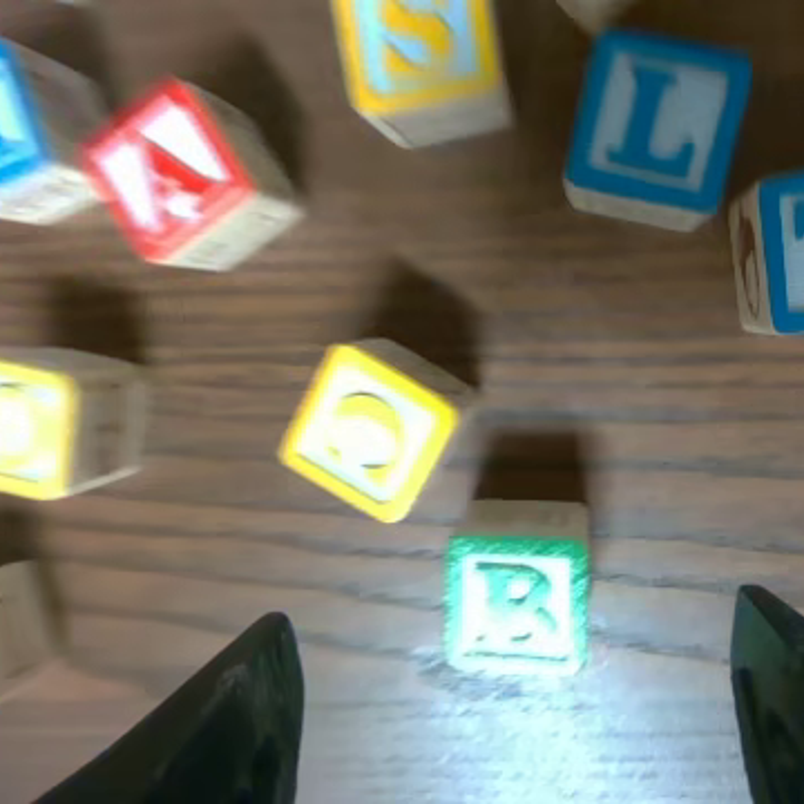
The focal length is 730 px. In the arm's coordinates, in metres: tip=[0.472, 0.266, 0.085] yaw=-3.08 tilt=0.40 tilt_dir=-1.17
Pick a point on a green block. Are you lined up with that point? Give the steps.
Green block: at (519, 579)
Going straight down, the gripper lands at: (533, 550)
Error right in the image ≈ -0.003 m
Error up in the image ≈ -0.007 m
Image right, in the arm's axes = (cos(yaw), sin(yaw)) = (cos(-3.08), sin(-3.08)) = (-0.998, -0.062)
Image up, in the arm's axes = (-sin(yaw), cos(yaw)) = (0.062, -0.998)
Move = error right * image right + error up * image up = -0.003 * (-0.998, -0.062) + (-0.007) * (0.062, -0.998) = (0.003, 0.007) m
Goal = tip + move = (0.472, 0.266) + (0.003, 0.007) = (0.475, 0.273) m
Length of the move = sqrt(0.003^2 + 0.007^2) = 0.008 m
Lined up (within 0.02 m)? 0.008 < 0.02, so yes
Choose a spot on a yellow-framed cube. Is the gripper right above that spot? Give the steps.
Yellow-framed cube: at (376, 423)
Going straight down, the gripper lands at: (533, 550)
Error right in the image ≈ -0.033 m
Error up in the image ≈ 0.026 m
Image right, in the arm's axes = (cos(yaw), sin(yaw)) = (cos(-3.08), sin(-3.08)) = (-0.998, -0.062)
Image up, in the arm's axes = (-sin(yaw), cos(yaw)) = (0.062, -0.998)
Move = error right * image right + error up * image up = -0.033 * (-0.998, -0.062) + 0.026 * (0.062, -0.998) = (0.035, -0.024) m
Goal = tip + move = (0.472, 0.266) + (0.035, -0.024) = (0.507, 0.242) m
Length of the move = sqrt(0.035^2 + (-0.024)^2) = 0.042 m
Lined up (within 0.02 m)? 0.042 >= 0.02, so no
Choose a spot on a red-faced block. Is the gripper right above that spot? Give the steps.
Red-faced block: at (182, 166)
Going straight down, the gripper lands at: (533, 550)
Error right in the image ≈ -0.075 m
Error up in the image ≈ 0.080 m
Image right, in the arm's axes = (cos(yaw), sin(yaw)) = (cos(-3.08), sin(-3.08)) = (-0.998, -0.062)
Image up, in the arm's axes = (-sin(yaw), cos(yaw)) = (0.062, -0.998)
Move = error right * image right + error up * image up = -0.075 * (-0.998, -0.062) + 0.080 * (0.062, -0.998) = (0.080, -0.075) m
Goal = tip + move = (0.472, 0.266) + (0.080, -0.075) = (0.552, 0.191) m
Length of the move = sqrt(0.080^2 + (-0.075)^2) = 0.110 m
Lined up (within 0.02 m)? 0.110 >= 0.02, so no
